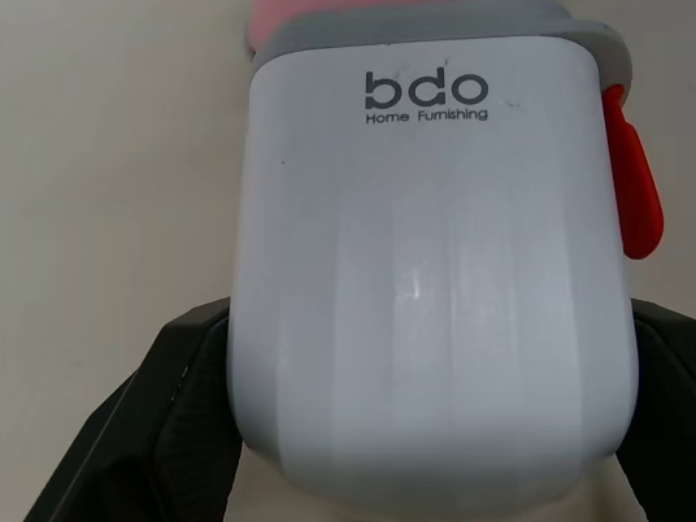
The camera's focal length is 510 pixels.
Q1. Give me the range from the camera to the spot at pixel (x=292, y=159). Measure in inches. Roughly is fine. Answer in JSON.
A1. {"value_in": 3}

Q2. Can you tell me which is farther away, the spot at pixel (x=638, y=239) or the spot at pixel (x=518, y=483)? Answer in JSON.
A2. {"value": "spot at pixel (x=638, y=239)"}

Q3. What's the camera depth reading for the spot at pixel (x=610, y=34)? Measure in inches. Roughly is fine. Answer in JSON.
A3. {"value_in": 3}

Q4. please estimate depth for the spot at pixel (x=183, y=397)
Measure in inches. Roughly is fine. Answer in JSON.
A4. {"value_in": 3}

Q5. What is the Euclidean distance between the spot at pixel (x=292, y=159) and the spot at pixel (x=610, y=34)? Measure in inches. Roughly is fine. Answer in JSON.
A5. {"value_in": 2}

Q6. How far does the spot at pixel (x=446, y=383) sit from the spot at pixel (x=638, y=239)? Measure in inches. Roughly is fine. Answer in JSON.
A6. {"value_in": 2}

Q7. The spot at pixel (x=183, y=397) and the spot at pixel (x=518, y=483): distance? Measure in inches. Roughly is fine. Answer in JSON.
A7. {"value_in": 2}

